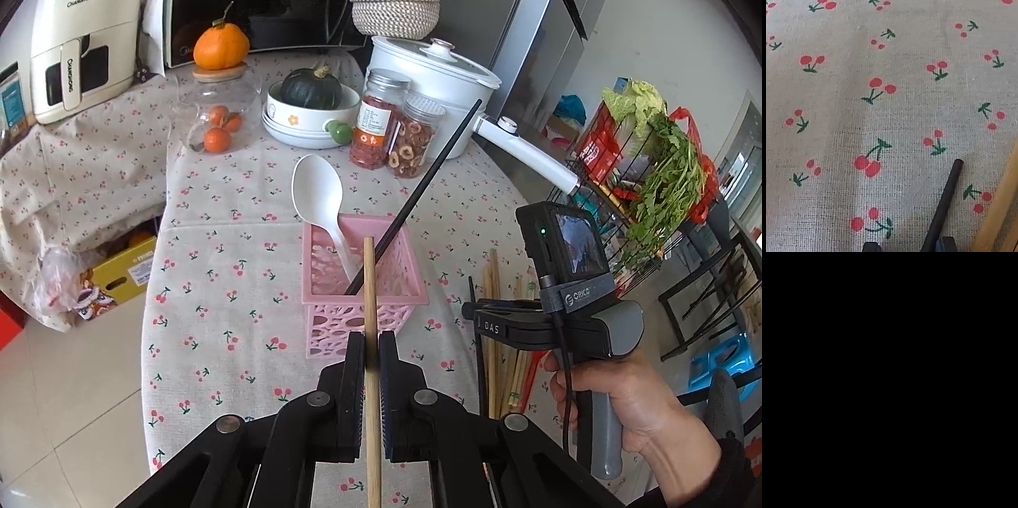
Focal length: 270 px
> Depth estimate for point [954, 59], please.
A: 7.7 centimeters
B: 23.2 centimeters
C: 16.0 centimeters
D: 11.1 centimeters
C
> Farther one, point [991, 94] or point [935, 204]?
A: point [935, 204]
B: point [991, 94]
B
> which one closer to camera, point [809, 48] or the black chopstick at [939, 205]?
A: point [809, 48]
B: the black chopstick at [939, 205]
B
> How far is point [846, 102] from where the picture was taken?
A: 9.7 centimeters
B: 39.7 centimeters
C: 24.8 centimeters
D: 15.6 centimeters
D
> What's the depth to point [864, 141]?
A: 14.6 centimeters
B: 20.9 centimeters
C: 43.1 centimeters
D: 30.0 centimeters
A
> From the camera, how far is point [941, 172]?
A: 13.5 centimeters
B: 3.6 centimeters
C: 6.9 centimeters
A
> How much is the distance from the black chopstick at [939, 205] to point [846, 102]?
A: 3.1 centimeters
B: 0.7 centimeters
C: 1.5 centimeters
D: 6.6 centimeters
D
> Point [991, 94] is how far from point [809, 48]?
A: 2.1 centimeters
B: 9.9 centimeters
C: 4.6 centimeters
B
